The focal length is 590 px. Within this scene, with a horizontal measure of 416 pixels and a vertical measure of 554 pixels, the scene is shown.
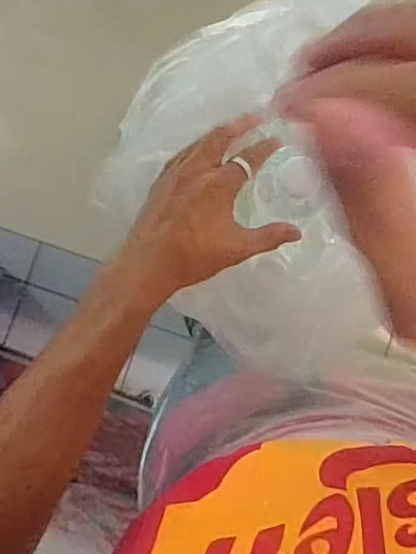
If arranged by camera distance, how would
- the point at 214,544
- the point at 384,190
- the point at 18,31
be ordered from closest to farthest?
the point at 384,190 < the point at 214,544 < the point at 18,31

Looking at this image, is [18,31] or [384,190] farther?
[18,31]

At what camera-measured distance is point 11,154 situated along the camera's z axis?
0.706 m

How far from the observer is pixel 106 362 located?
1.338ft

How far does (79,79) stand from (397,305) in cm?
64.8

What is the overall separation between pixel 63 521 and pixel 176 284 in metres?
0.583

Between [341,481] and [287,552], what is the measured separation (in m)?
0.053

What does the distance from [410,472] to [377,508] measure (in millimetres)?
35

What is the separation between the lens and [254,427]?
446mm

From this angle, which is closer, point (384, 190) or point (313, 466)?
point (384, 190)

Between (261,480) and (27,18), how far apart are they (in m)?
0.577

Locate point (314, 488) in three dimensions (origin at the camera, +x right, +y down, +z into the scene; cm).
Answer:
(5.8, 11.2, 33.0)

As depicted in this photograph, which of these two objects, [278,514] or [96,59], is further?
[96,59]

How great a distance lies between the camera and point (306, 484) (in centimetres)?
33.4

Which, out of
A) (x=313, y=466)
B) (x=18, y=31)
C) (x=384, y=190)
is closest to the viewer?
(x=384, y=190)

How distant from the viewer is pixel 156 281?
419 millimetres

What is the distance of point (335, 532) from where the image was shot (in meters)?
0.305

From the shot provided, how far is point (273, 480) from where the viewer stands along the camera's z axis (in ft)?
1.131

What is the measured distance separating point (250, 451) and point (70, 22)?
1.803ft

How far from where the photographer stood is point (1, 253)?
1.504 metres

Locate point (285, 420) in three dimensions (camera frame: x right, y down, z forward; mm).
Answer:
(58, 102, 442)

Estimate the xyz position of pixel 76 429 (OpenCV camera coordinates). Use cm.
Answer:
(-8.2, 9.5, 39.8)

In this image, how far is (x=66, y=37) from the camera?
688 mm
